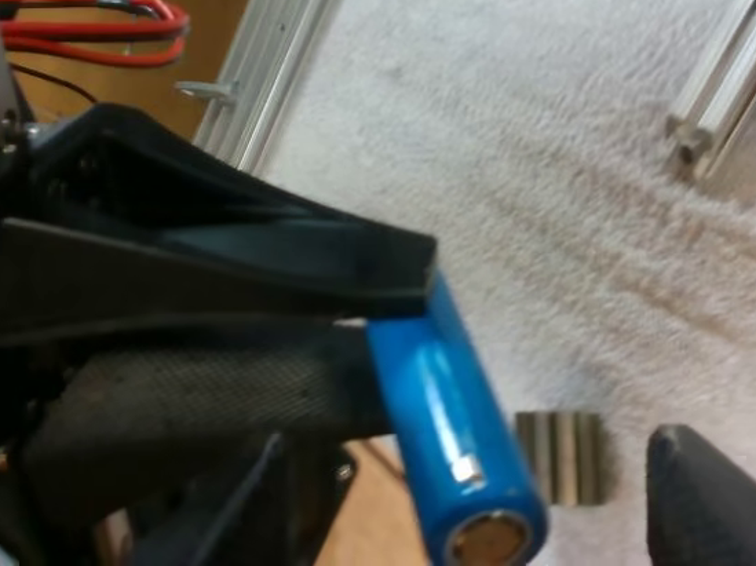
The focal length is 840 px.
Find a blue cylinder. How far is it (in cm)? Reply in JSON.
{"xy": [473, 486], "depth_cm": 11.2}
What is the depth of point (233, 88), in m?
0.630
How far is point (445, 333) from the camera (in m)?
0.141
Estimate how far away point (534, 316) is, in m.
0.428
